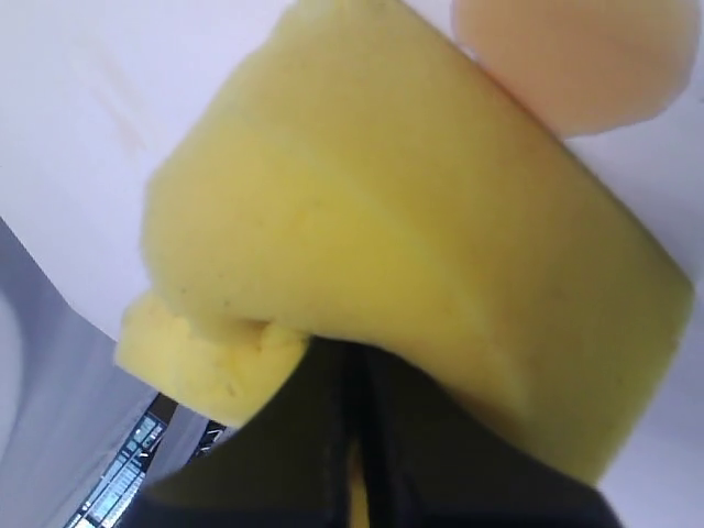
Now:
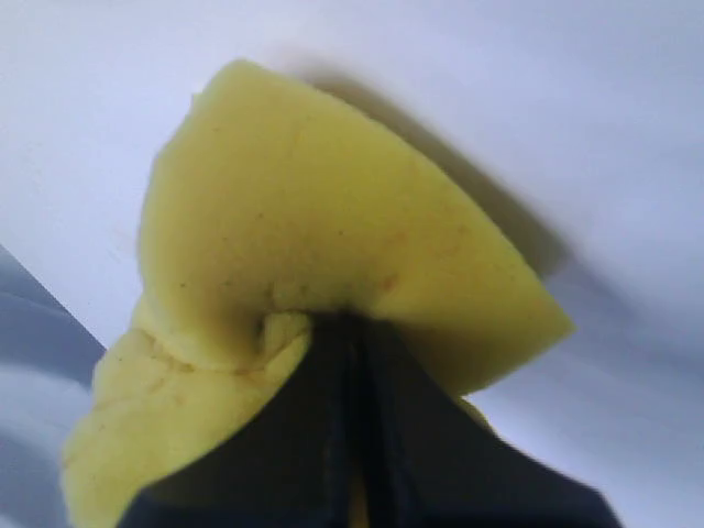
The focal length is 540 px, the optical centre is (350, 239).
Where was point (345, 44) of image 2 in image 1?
out of view
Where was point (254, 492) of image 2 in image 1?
on the gripper
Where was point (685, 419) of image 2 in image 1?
out of view
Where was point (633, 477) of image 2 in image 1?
out of view
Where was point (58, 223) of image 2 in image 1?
out of view
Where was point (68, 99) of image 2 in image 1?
out of view
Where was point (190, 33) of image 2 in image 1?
out of view
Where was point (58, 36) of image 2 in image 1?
out of view
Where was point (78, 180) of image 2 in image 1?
out of view
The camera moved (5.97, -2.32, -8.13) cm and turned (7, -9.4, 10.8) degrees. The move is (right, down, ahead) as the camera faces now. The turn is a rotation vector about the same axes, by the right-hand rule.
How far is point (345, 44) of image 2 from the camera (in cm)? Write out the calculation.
Match in image 1: out of view, so can't triangulate
Depth ≈ 12.5 cm
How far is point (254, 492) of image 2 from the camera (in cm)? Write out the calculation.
Match in image 1: it moves with the camera, so can't triangulate
Depth ≈ 6.8 cm
